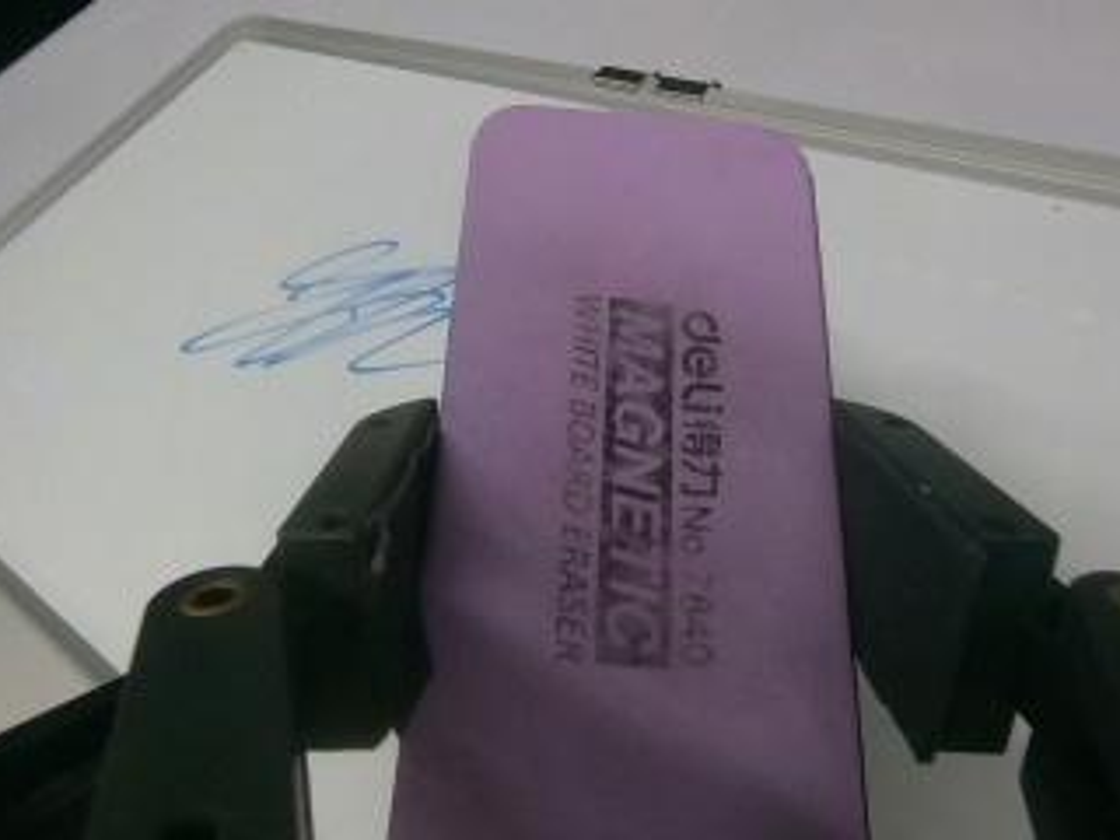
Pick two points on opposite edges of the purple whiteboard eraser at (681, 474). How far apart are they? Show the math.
True size ~ 4.6 cm
Edges: (439, 474), (831, 474)
Size in pixels = 831 - 439 = 392 px
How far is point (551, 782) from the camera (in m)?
0.08
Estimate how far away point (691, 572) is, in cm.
8.6
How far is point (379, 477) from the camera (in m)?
0.08
